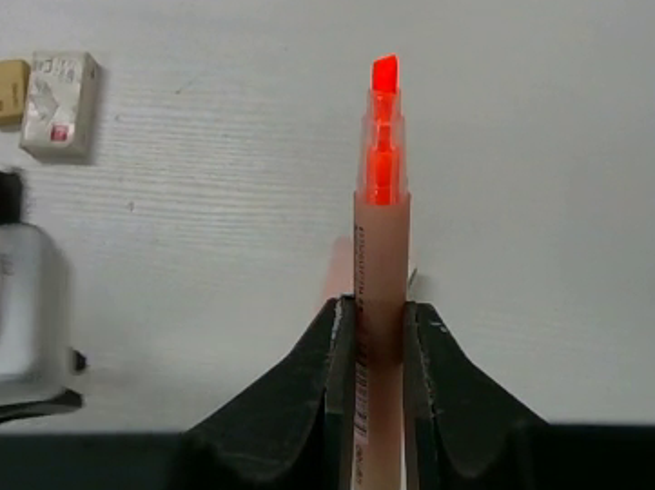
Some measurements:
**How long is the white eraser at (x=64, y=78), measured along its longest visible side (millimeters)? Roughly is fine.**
57

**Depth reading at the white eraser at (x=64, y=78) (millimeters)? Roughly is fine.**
372

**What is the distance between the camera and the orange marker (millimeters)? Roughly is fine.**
123

